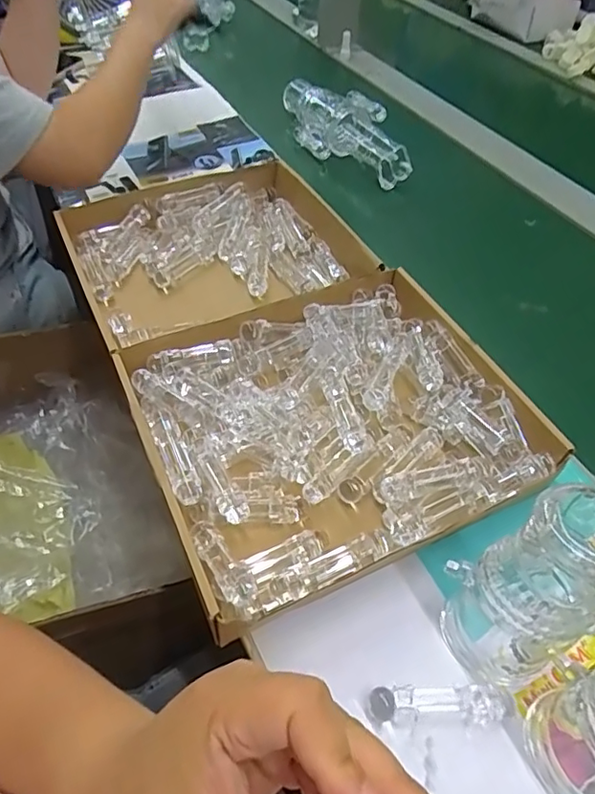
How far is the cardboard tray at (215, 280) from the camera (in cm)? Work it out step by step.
Opposite edges: (80, 284), (332, 209)
Real size ~ 32.6 cm
Size in pixels = sqrt((332 - 80)**2 + (284 - 209)**2) = 263 px
Focal length ~ 560 px
Distance from the camera = focal length * real size / size in pixels = 560 * 32.6 / 263 = 69.4 cm
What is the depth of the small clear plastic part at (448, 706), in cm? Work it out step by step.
Opposite edges: (367, 705), (511, 705)
Real size ~ 9.7 cm
Size in pixels = 511 - 367 = 144 px
Distance from the camera = focal length * real size / size in pixels = 560 * 9.7 / 144 = 37.7 cm
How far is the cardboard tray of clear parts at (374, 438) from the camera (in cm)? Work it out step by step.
Opposite edges: (195, 582), (568, 440)
Real size ~ 35.7 cm
Size in pixels = sqrt((568 - 195)**2 + (582 - 440)**2) = 399 px
Distance from the camera = focal length * real size / size in pixels = 560 * 35.7 / 399 = 50.1 cm
